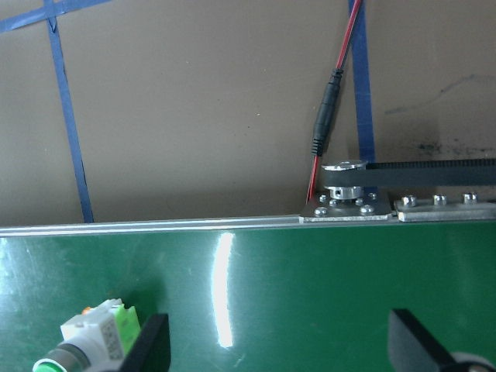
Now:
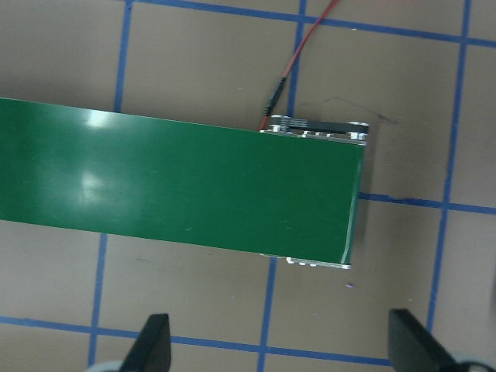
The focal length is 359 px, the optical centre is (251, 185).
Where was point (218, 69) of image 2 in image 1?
[212, 88]
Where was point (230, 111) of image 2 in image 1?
[250, 159]
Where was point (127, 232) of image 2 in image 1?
out of view
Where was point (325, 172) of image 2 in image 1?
[473, 292]
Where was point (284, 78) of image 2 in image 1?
[338, 71]
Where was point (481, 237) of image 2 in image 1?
out of view
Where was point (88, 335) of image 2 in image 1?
out of view
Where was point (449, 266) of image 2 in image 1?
out of view
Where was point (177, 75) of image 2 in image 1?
[151, 119]
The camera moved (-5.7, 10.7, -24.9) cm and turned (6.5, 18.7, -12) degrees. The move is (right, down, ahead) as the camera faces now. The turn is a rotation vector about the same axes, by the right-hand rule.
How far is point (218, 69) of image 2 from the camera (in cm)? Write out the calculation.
Match in image 1: (212, 88)
Lens distortion: small
Without the rotation = (212, 88) rotated by (-6.5, -18.7, 12) degrees = (107, 105)
Shift in x = 107 - 218 = -111 px
Pixels from centre = 107 - 251 = -144 px
Depth = (focal length * move right - pixels from centre * move ahead) / shift = (359 * (-5.7) - (-144) * (-24.9)) / (-111) = (-2046.3 - 3585.6) / (-111) = -5631.9 / (-111) = 50.7 cm
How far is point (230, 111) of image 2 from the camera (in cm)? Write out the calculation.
Match in image 1: (250, 159)
Lens distortion: small
Without the rotation = (250, 159) rotated by (-6.5, -18.7, 12) degrees = (131, 187)
Shift in x = 131 - 230 = -99 px
Pixels from centre = 131 - 251 = -120 px
Depth = (focal length * move right - pixels from centre * move ahead) / shift = (359 * (-5.7) - (-120) * (-24.9)) / (-99) = (-2046.3 - 2988) / (-99) = -5034.3 / (-99) = 50.9 cm
